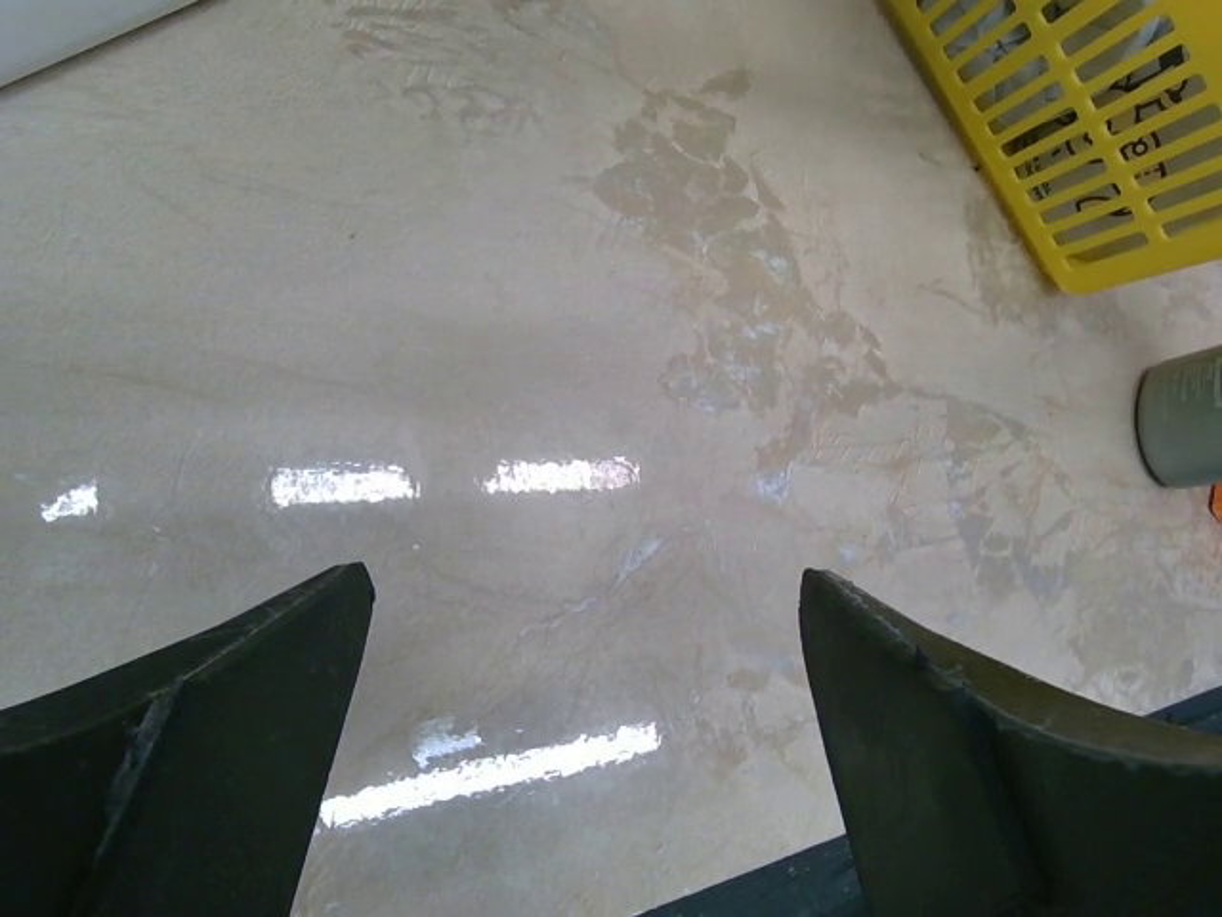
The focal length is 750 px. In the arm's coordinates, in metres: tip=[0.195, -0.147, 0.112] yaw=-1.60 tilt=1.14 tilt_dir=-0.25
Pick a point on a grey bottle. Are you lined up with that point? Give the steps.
Grey bottle: at (1180, 390)
Where the gripper would land if lowered straight down: (453, 613)
Error right in the image: about 0.407 m
Error up in the image: about 0.134 m
Image right, in the arm's axes = (cos(yaw), sin(yaw)) = (cos(-1.60), sin(-1.60)) = (-0.029, -1.000)
Image up, in the arm's axes = (-sin(yaw), cos(yaw)) = (1.000, -0.029)
Move = error right * image right + error up * image up = 0.407 * (-0.029, -1.000) + 0.134 * (1.000, -0.029) = (0.122, -0.411) m
Goal = tip + move = (0.195, -0.147) + (0.122, -0.411) = (0.317, -0.558) m
Distance to move = sqrt(0.122^2 + (-0.411)^2) = 0.429 m
Lined up (within 0.02 m)? 0.429 >= 0.02, so no
